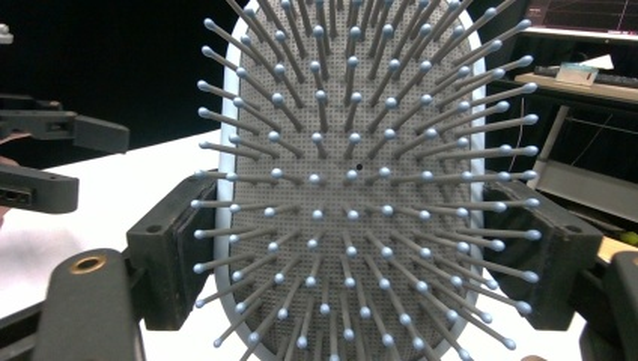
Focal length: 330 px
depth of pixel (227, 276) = 9 cm
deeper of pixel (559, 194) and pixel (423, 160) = pixel (559, 194)
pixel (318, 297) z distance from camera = 9 cm
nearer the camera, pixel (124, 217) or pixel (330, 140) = pixel (330, 140)
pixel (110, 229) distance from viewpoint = 32 cm
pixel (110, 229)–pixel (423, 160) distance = 33 cm
